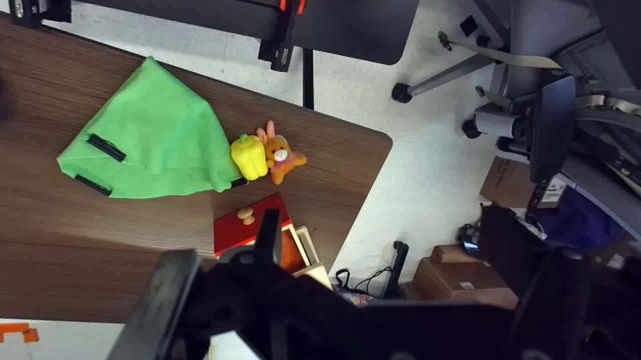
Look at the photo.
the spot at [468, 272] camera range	160 cm
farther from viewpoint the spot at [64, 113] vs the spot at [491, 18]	the spot at [491, 18]
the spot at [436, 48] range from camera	125 cm
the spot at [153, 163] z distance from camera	49 cm
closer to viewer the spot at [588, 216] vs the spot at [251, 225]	the spot at [251, 225]
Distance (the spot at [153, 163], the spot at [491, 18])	108 cm
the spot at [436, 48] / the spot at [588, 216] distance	100 cm
